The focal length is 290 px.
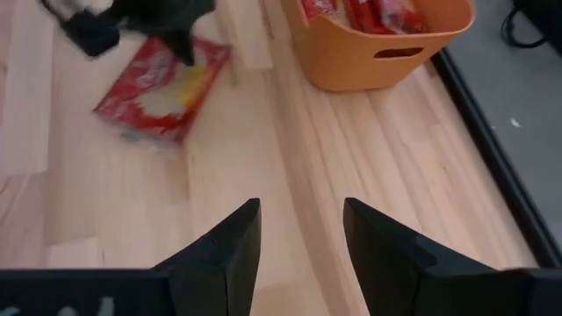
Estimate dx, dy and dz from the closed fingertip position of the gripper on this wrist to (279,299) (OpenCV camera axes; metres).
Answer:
(-0.010, 0.121, 0.173)

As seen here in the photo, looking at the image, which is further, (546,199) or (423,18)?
(546,199)

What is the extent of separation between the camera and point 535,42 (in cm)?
182.9

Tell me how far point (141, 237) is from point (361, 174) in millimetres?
255

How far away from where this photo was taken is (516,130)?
1574 millimetres

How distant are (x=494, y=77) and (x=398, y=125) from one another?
1.81 metres

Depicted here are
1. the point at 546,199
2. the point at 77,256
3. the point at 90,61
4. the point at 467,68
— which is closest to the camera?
the point at 77,256

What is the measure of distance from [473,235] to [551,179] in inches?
64.85

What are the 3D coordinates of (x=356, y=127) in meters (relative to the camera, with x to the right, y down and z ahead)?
(0.103, -0.042, 0.375)

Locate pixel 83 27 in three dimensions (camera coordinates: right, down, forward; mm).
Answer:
(-162, -110, 234)

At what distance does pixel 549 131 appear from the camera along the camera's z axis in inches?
63.25

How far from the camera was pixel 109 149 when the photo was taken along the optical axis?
12.27 inches

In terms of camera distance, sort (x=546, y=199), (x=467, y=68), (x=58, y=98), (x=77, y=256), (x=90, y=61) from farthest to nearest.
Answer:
(x=467, y=68)
(x=546, y=199)
(x=90, y=61)
(x=58, y=98)
(x=77, y=256)

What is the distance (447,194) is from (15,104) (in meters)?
0.52

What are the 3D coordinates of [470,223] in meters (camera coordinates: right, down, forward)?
(0.237, 0.079, 0.348)

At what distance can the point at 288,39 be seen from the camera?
1.362ft

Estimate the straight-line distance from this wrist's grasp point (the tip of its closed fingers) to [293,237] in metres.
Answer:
0.21

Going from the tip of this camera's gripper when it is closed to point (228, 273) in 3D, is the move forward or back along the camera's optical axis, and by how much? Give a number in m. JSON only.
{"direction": "back", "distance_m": 0.049}

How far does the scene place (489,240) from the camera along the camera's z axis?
1.127ft

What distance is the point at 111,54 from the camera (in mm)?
358

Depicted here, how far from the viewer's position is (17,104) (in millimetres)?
314

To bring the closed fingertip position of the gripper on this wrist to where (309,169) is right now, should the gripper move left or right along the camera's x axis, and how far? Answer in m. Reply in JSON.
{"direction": "right", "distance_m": 0.026}

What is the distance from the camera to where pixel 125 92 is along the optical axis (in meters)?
0.33

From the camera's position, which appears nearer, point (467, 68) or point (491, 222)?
point (491, 222)

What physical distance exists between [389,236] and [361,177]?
0.28 m

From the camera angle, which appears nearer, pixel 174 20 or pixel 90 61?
pixel 174 20

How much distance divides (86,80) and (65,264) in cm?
21.1
